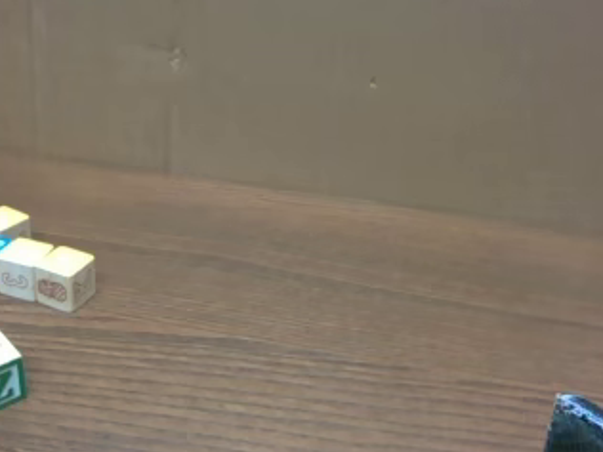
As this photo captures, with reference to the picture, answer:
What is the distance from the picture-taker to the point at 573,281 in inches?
21.35

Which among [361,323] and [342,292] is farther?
[342,292]

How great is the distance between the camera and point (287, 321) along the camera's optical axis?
17.15 inches

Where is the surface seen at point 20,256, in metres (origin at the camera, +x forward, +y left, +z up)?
(0.409, 0.193, -0.021)

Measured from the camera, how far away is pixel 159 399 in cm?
35.2

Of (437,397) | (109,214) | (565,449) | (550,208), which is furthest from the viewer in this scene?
(550,208)

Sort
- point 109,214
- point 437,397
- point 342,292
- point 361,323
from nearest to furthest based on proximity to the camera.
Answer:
point 437,397 → point 361,323 → point 342,292 → point 109,214

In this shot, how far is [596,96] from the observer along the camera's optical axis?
57.3cm

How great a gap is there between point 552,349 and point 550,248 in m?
0.167

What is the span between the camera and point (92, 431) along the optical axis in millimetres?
324

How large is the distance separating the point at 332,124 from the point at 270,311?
9.10 inches

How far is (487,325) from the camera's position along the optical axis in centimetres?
46.5

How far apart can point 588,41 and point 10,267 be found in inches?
19.91

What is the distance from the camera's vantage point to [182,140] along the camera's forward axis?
62.2cm

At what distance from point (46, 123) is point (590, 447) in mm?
634

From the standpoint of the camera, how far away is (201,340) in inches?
15.94

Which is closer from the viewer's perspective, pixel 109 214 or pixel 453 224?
pixel 109 214

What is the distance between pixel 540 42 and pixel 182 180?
35.8 centimetres

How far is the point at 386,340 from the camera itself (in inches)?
17.07

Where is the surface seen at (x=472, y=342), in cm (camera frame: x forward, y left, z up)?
(44.5, -11.7, -8.0)

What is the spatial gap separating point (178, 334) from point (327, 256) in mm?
165

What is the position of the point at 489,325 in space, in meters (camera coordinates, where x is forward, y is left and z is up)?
(0.466, -0.134, -0.071)

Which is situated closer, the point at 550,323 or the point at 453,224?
the point at 550,323
